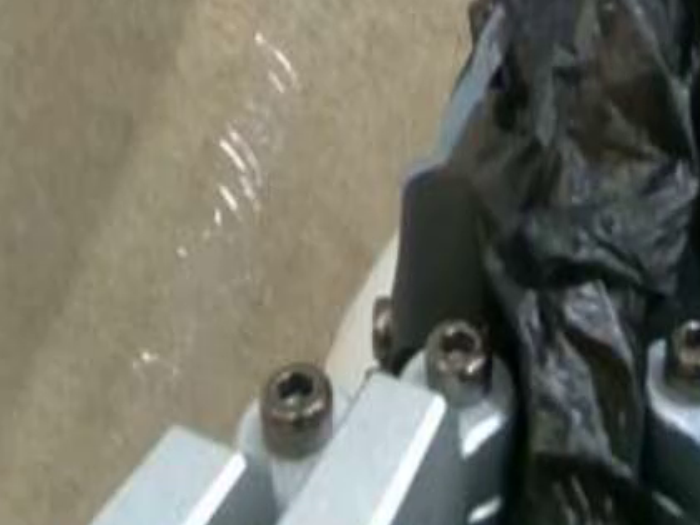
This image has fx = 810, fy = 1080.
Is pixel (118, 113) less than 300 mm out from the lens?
no

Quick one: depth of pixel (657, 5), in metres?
I'd say 0.106 m.

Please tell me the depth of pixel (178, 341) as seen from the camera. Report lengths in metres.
Its depth is about 0.520 m.

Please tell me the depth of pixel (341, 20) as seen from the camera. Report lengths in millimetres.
608 mm or so.

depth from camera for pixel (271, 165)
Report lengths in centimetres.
The depth is 56.4 cm.

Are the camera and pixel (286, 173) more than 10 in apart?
yes

